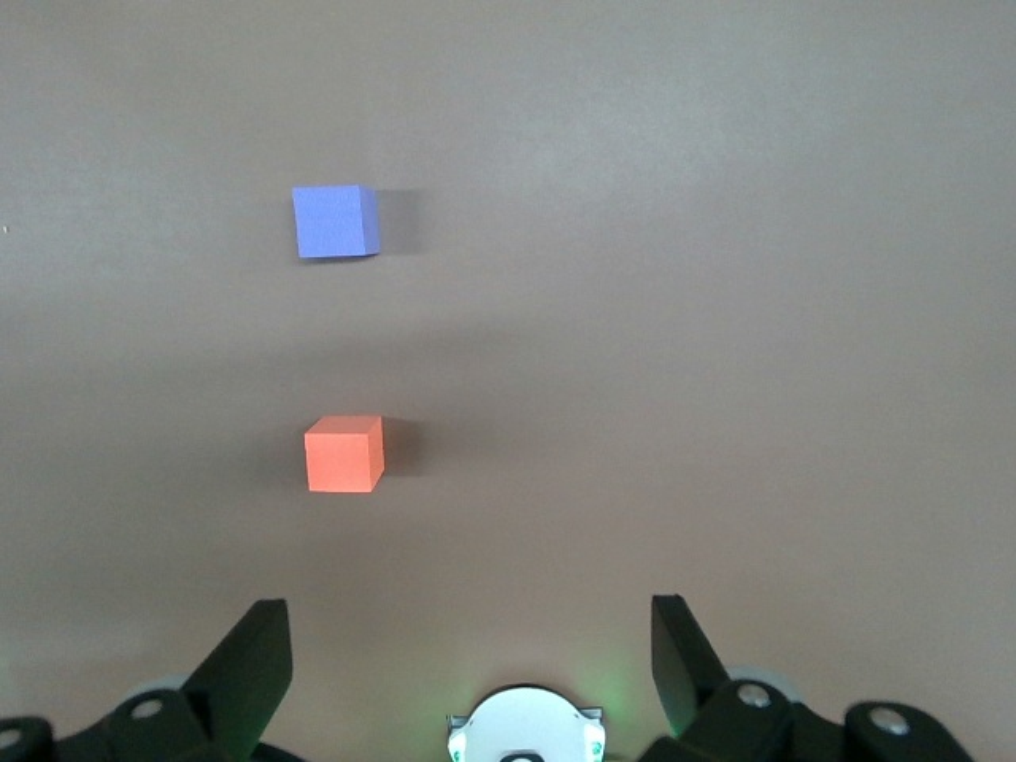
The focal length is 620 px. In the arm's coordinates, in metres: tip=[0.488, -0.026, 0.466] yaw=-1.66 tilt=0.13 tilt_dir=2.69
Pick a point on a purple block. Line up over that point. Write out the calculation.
Purple block: pixel (334, 223)
Where the gripper would land: (517, 333)
Error right in the image ≈ -0.157 m
Error up in the image ≈ 0.109 m
Image right, in the arm's axes = (cos(yaw), sin(yaw)) = (cos(-1.66), sin(-1.66)) = (-0.089, -0.996)
Image up, in the arm's axes = (-sin(yaw), cos(yaw)) = (0.996, -0.089)
Move = error right × image right + error up × image up = -0.157 × (-0.089, -0.996) + 0.109 × (0.996, -0.089) = (0.123, 0.147) m
Target = tip + move = (0.488, -0.026) + (0.123, 0.147) = (0.611, 0.121) m
Distance to move = √(0.123² + 0.147²) = 0.192 m
Lined up before moving (within 0.02 m)? 0.192 ≥ 0.02, so no
